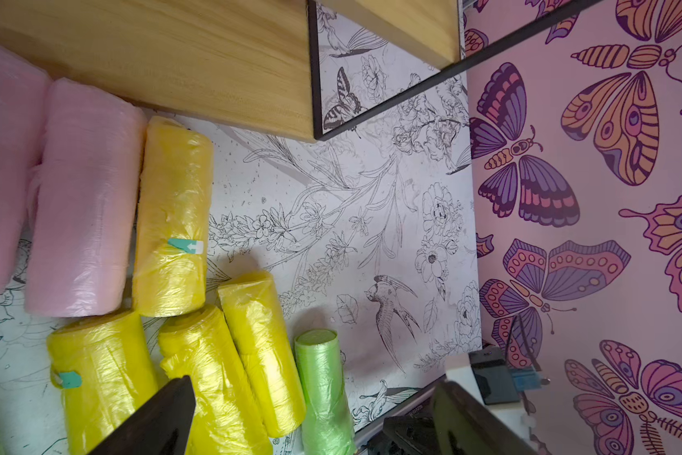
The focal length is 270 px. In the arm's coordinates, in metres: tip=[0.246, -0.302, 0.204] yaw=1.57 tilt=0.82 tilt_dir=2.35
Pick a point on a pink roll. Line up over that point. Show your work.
Pink roll: pixel (85, 180)
Spot straight below the gripper: (199, 322)
Offset right in the image ≈ -0.072 m
Offset up in the image ≈ 0.093 m
Image right, in the arm's axes = (cos(yaw), sin(yaw)) = (cos(1.57), sin(1.57)) = (0.001, 1.000)
Image up, in the arm's axes = (-sin(yaw), cos(yaw)) = (-1.000, 0.001)
Move = offset right × image right + offset up × image up = -0.072 × (0.001, 1.000) + 0.093 × (-1.000, 0.001) = (-0.093, -0.072) m
Target = tip + move = (0.246, -0.302) + (-0.093, -0.072) = (0.153, -0.374) m
Length of the move = √((-0.093)² + (-0.072)²) = 0.118 m
Lined up before the move (within 0.02 m)? 0.118 ≥ 0.02, so no
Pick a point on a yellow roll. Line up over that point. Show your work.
Yellow roll: pixel (169, 276)
Spot straight below the gripper: (199, 322)
Offset right in the image ≈ -0.021 m
Offset up in the image ≈ 0.034 m
Image right, in the arm's axes = (cos(yaw), sin(yaw)) = (cos(1.57), sin(1.57)) = (0.001, 1.000)
Image up, in the arm's axes = (-sin(yaw), cos(yaw)) = (-1.000, 0.001)
Move = offset right × image right + offset up × image up = -0.021 × (0.001, 1.000) + 0.034 × (-1.000, 0.001) = (-0.034, -0.021) m
Target = tip + move = (0.246, -0.302) + (-0.034, -0.021) = (0.212, -0.323) m
Length of the move = √((-0.034)² + (-0.021)²) = 0.040 m
Lined up before the move (within 0.02 m)? 0.040 ≥ 0.02, so no
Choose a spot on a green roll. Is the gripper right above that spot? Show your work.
Green roll: pixel (326, 427)
Spot straight below the gripper: (199, 322)
Offset right in the image ≈ 0.130 m
Offset up in the image ≈ -0.118 m
Image right, in the arm's axes = (cos(yaw), sin(yaw)) = (cos(1.57), sin(1.57)) = (0.001, 1.000)
Image up, in the arm's axes = (-sin(yaw), cos(yaw)) = (-1.000, 0.001)
Move = offset right × image right + offset up × image up = 0.130 × (0.001, 1.000) + (-0.118) × (-1.000, 0.001) = (0.118, 0.130) m
Target = tip + move = (0.246, -0.302) + (0.118, 0.130) = (0.364, -0.172) m
Length of the move = √(0.118² + 0.130²) = 0.176 m
Lined up (within 0.02 m)? 0.176 ≥ 0.02, so no
